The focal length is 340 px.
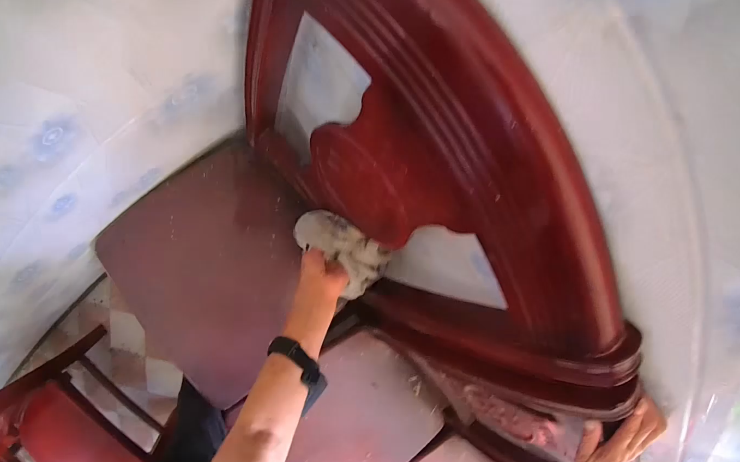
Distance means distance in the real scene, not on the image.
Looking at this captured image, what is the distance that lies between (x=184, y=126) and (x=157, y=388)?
1.23m

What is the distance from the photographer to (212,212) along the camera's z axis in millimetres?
575

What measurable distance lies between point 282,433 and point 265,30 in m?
0.40

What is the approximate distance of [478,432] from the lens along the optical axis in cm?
64.0

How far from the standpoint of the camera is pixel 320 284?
1.377 feet

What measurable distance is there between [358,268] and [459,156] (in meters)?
0.30

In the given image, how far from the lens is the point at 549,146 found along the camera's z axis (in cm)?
17.3

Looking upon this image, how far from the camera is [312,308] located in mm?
402

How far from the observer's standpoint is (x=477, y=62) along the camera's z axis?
0.17 meters

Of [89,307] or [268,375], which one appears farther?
[89,307]

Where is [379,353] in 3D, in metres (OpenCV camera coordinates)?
(0.022, 0.262, 0.684)

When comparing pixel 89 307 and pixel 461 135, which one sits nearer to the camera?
pixel 461 135

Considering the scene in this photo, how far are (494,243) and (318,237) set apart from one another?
30.3cm

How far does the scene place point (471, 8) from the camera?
156 millimetres

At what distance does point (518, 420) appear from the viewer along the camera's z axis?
435 millimetres

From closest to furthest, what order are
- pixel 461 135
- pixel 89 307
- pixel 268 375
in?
pixel 461 135 < pixel 268 375 < pixel 89 307

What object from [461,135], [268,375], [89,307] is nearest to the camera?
[461,135]

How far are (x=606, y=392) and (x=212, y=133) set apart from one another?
66.5cm

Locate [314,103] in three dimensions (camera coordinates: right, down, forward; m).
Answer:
(-0.089, -0.206, 0.507)

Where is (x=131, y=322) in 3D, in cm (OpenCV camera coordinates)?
(-77.7, 29.8, 85.9)

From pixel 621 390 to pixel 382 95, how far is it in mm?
305

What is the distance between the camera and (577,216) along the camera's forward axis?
184mm
